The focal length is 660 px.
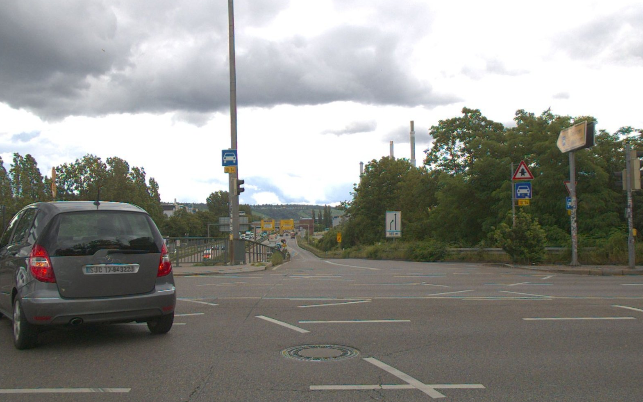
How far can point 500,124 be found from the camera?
54639 mm

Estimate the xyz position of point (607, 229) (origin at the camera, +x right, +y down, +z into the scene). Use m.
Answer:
(14.03, 1.35, 32.74)

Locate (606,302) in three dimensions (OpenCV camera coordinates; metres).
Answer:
(4.51, 1.52, 10.58)

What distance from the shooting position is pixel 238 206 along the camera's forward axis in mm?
27571

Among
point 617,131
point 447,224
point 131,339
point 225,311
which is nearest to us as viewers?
point 131,339

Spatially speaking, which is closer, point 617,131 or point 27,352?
point 27,352

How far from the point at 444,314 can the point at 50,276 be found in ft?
17.4

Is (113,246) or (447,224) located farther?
(447,224)

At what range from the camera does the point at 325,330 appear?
26.5 feet

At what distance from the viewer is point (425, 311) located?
9.71m

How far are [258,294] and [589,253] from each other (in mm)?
23007

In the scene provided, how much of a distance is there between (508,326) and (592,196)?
27.1m

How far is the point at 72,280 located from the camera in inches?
266

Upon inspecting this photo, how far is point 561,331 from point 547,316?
106 centimetres

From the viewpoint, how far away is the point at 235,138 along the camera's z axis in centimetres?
2769

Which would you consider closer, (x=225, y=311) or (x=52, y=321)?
(x=52, y=321)

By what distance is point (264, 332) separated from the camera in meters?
8.09

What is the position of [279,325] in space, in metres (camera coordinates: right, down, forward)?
(-0.53, 1.52, 8.49)

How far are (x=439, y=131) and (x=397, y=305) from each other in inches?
1787

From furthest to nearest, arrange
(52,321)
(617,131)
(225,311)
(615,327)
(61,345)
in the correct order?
(617,131) → (225,311) → (615,327) → (61,345) → (52,321)

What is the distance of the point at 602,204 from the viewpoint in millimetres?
33079

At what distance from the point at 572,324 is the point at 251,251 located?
22427 mm

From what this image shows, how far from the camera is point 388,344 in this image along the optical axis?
284 inches
